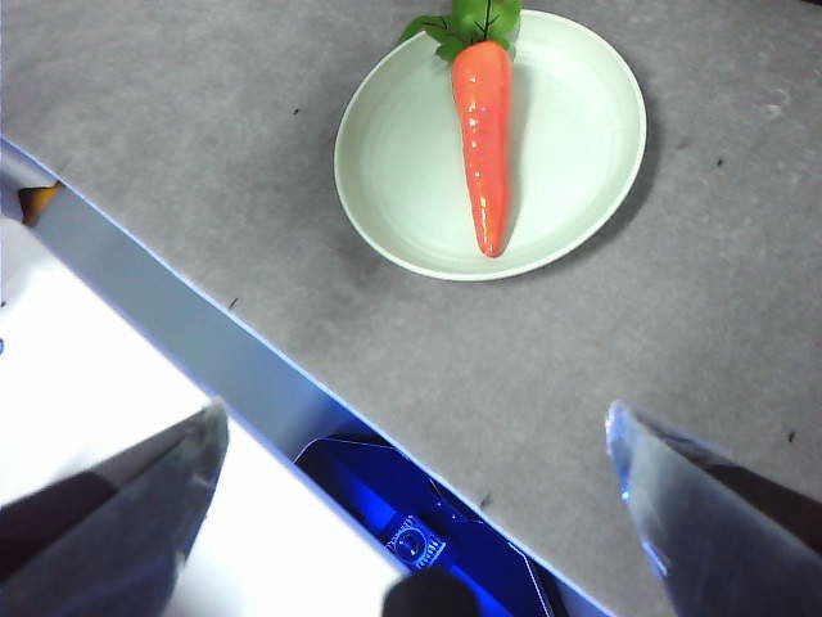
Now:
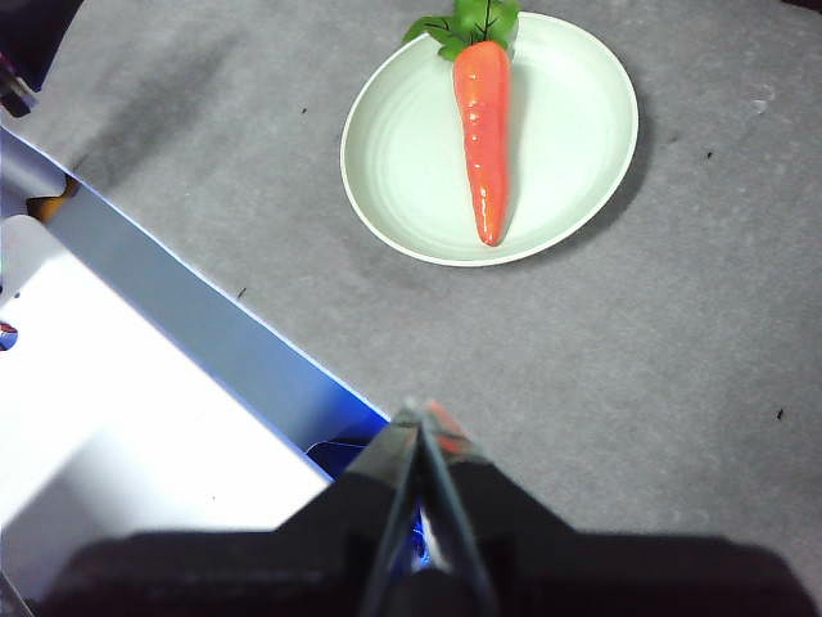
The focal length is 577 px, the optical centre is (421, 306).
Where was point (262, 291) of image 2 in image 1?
[254, 301]
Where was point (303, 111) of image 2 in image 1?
[295, 111]
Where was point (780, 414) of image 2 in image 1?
[791, 437]
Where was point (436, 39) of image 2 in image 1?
[433, 37]
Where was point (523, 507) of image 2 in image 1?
on the gripper
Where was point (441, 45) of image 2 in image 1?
[439, 44]
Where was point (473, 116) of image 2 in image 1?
[473, 121]
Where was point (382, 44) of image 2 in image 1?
[377, 41]
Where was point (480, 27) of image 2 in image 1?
[481, 26]
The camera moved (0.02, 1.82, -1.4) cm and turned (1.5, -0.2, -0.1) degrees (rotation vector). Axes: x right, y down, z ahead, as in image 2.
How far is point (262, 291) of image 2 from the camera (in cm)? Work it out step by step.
In image 1: (254, 301)
Lens distortion: small
Corrected for the turn = (254, 301) rotated by (-1.5, 0.2, 0.1) degrees = (256, 316)
Shift in y = 316 - 291 = 25 px
Pixels from centre = 316 - 306 = 10 px
Depth = (focal length * move down - pixels from centre * move ahead) / shift = (577 * 1.82 - 10 * (-1.4)) / 25 = (1050.14 - (-14)) / 25 = 1064.14 / 25 = 42.6 cm
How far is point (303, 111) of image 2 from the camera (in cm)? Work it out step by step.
In image 1: (295, 111)
Lens distortion: small
Corrected for the turn = (295, 111) rotated by (-1.5, 0.2, 0.1) degrees = (298, 128)
Shift in y = 128 - 111 = 17 px
Pixels from centre = 128 - 306 = -178 px
Depth = (focal length * move down - pixels from centre * move ahead) / shift = (577 * 1.82 - (-178) * (-1.4)) / 17 = (1050.14 - 249.2) / 17 = 800.94 / 17 = 47.1 cm
